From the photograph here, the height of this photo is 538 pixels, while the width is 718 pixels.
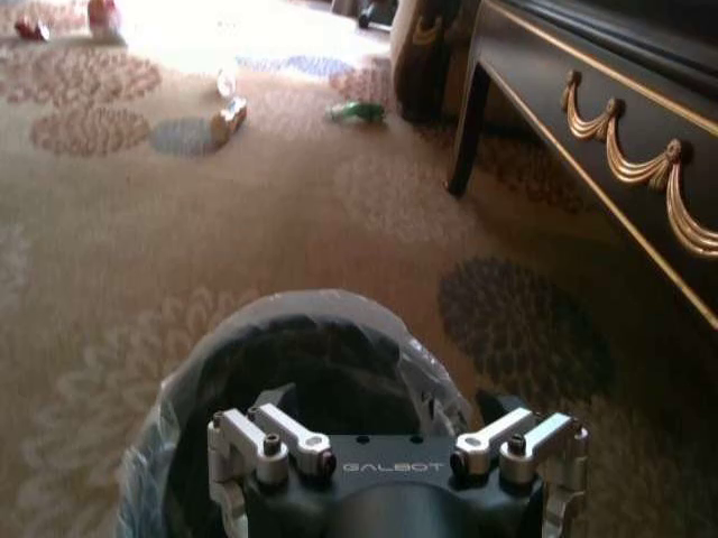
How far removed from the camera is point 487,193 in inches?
46.07

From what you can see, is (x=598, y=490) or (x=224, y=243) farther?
(x=224, y=243)

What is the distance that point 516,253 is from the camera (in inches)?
37.61

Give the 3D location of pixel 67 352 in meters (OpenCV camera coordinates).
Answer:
(-0.462, 0.090, 0.571)

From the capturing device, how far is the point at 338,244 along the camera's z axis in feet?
2.86

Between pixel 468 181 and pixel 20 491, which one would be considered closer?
pixel 20 491

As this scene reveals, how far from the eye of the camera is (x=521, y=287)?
860 mm

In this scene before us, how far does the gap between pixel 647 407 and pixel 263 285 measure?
0.75m

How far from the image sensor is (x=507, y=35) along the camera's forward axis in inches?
31.24

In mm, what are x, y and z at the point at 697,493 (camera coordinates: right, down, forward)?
(522, 254, 567)

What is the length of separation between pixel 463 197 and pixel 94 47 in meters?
1.66

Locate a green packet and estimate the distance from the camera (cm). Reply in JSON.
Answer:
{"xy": [356, 111], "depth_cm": 140.5}

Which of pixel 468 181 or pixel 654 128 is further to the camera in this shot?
pixel 468 181

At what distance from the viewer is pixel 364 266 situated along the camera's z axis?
2.719 ft

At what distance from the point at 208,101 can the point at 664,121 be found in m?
1.39

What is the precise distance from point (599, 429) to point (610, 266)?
502 millimetres

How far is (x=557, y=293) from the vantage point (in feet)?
2.84

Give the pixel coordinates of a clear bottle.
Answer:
(227, 120)

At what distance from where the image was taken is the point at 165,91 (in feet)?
4.52
